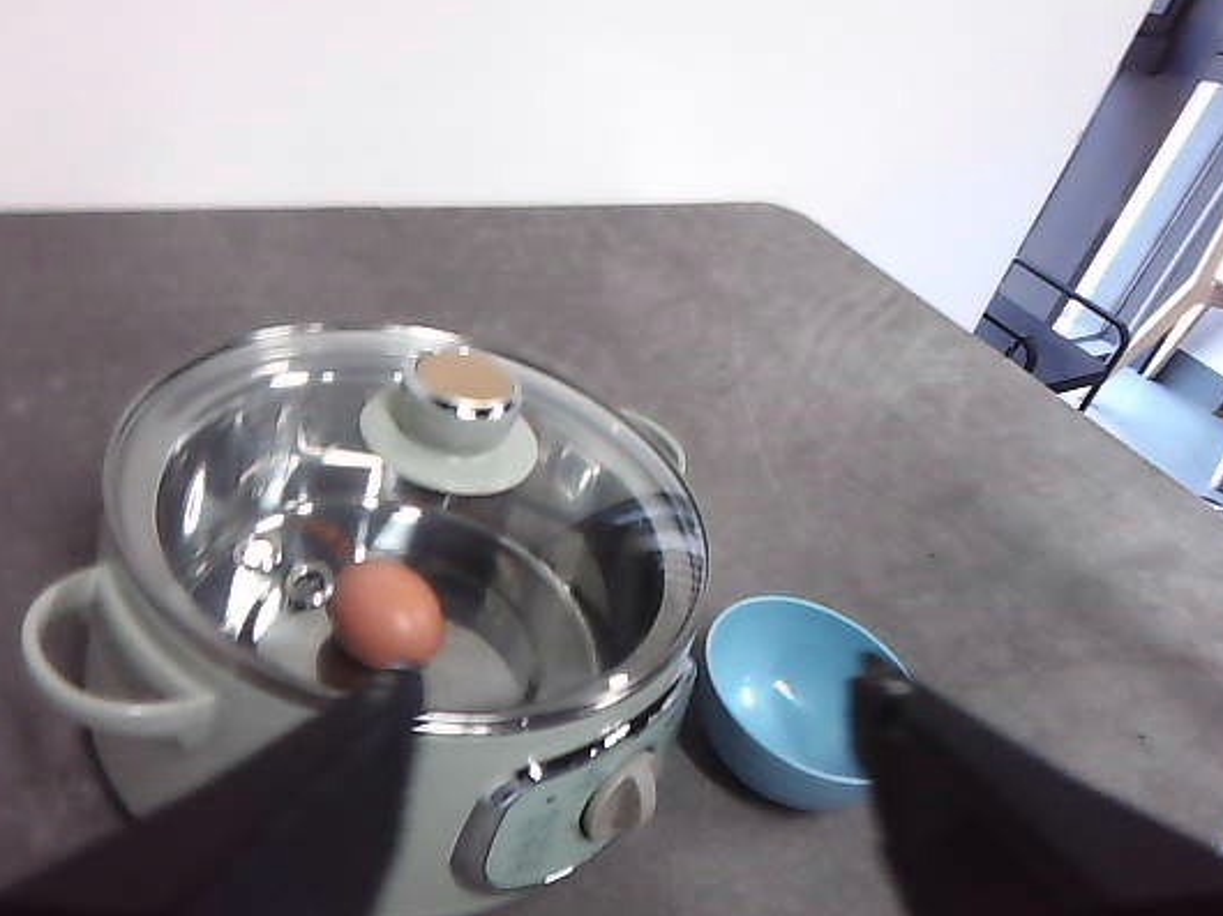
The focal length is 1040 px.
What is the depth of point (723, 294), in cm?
103.1
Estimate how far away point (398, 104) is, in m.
0.916
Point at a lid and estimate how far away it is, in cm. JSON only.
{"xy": [462, 414], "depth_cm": 39.2}
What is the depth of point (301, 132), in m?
0.877
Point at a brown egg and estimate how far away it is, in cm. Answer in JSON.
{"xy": [386, 612], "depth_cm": 46.8}
